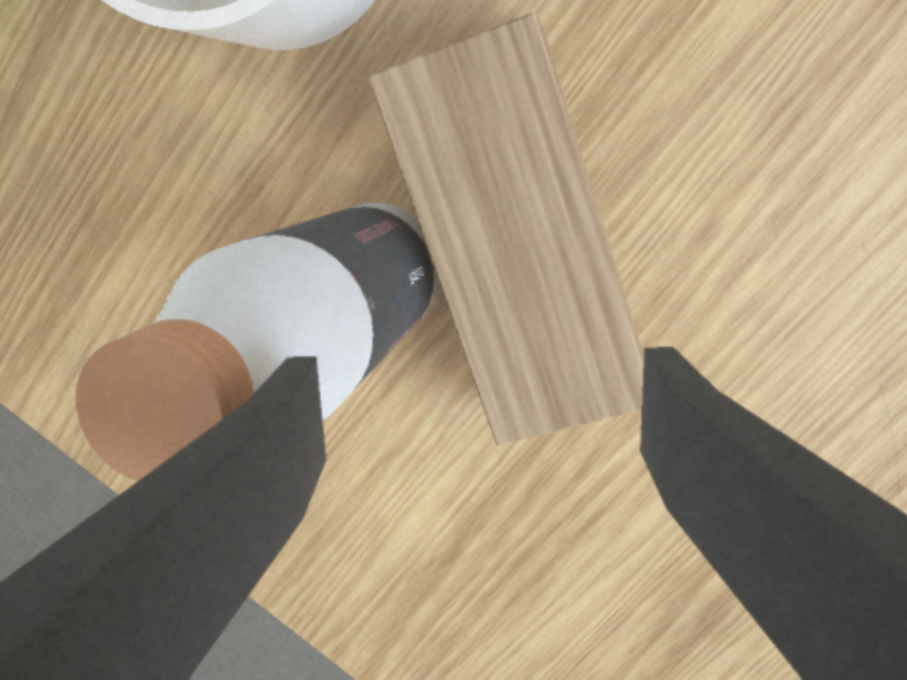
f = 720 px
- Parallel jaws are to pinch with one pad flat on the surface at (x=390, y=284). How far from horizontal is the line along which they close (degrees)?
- 0 degrees
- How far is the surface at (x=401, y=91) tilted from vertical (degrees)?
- 90 degrees
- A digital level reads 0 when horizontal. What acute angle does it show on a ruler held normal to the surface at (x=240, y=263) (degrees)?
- 23 degrees
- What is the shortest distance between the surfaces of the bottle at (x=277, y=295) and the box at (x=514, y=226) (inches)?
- 0.3in
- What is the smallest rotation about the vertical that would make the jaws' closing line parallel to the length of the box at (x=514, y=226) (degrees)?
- 73 degrees
